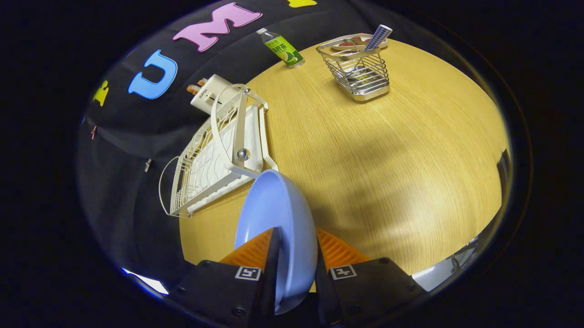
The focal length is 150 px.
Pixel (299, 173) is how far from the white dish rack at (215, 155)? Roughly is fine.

Approx. 29cm

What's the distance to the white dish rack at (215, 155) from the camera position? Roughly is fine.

Approx. 38cm

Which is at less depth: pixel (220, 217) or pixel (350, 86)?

Pixel (350, 86)

